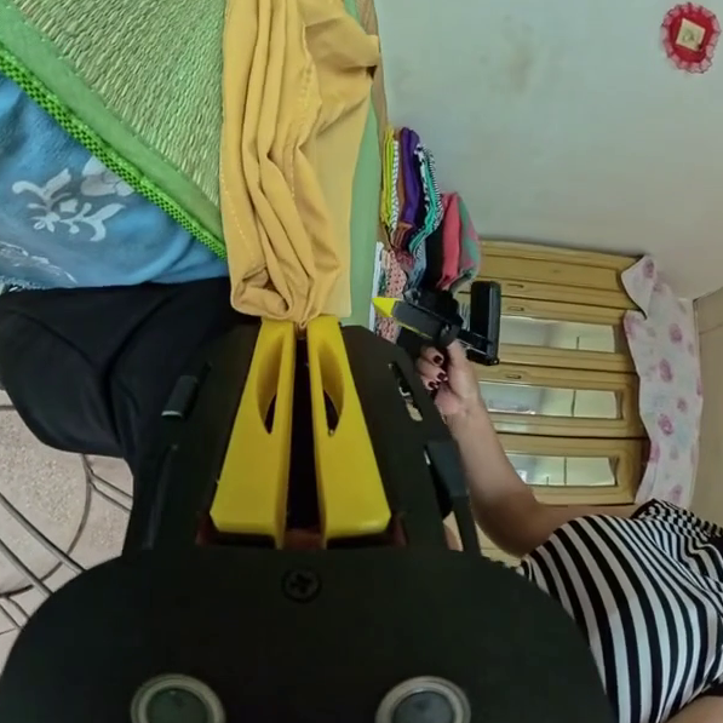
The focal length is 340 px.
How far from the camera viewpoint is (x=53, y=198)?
0.074 metres

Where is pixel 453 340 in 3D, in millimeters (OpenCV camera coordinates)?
(112, -23, 408)

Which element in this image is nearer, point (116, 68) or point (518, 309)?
point (116, 68)

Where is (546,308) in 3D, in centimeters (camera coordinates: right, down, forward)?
(84.8, -21.9, 143.4)

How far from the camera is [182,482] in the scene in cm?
6.4

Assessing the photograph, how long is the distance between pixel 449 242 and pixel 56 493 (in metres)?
1.298

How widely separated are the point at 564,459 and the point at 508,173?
1.189m

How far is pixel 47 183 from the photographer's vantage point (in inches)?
2.62

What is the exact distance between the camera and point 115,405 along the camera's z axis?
14.2 cm

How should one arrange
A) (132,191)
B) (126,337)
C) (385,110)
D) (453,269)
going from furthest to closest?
(453,269)
(385,110)
(126,337)
(132,191)

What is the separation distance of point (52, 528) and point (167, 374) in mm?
610

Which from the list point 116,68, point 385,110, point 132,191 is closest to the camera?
point 116,68

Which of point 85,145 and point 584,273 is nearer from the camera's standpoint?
point 85,145

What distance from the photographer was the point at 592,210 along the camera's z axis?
117.1 cm

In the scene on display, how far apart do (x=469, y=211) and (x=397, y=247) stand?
0.501 meters

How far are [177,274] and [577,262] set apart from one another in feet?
5.836

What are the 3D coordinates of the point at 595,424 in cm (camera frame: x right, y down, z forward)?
(106.9, 30.2, 136.7)

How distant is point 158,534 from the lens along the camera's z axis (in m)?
0.055

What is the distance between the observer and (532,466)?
54.30 inches

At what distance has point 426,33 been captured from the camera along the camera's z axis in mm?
572

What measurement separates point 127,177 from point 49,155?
0.088 feet

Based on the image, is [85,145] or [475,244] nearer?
[85,145]

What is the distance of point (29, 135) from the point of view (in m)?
0.049
